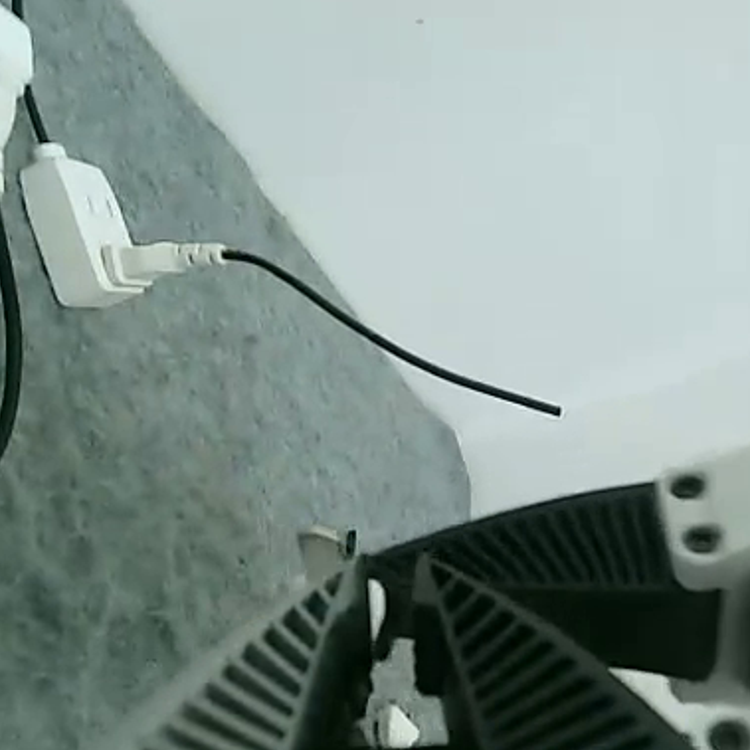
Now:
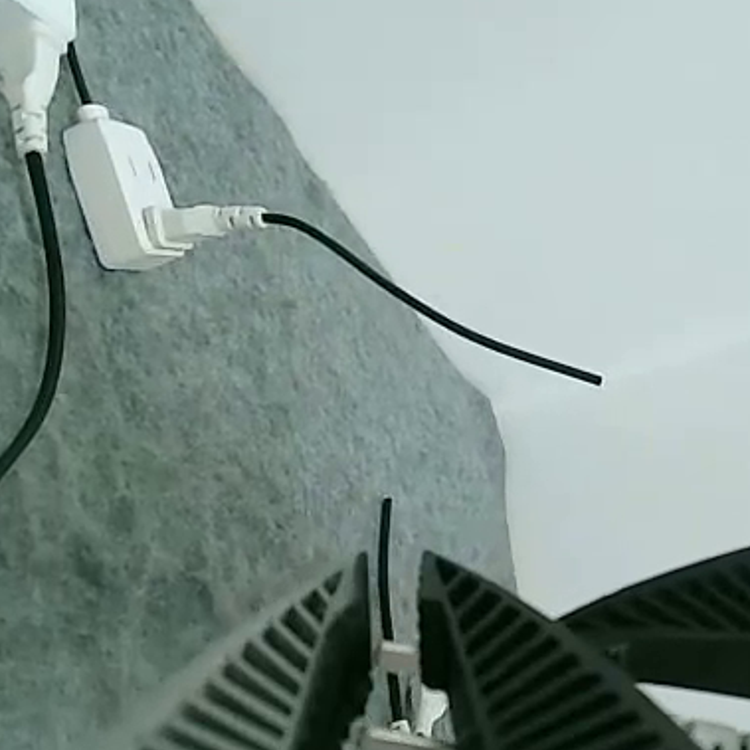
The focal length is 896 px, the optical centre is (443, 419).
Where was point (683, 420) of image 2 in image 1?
[645, 447]
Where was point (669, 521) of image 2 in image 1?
hidden
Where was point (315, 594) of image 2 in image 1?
on the gripper
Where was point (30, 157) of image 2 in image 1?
out of view
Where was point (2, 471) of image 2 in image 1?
out of view
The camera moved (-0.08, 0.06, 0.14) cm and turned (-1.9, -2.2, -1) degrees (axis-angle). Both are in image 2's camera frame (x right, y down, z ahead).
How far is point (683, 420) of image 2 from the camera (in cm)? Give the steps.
Same point in image 1: (645, 447)
Lens distortion: small
Without the rotation = (645, 447) rotated by (1.9, 2.2, 1) degrees = (681, 421)
Disparity in x = 681 − 683 = -2 px, too small to triangulate
Estimated depth ≈ 63.7 cm
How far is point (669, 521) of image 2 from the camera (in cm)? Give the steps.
Same point in image 1: hidden, so can't triangulate
Estimated depth ≈ 63.1 cm
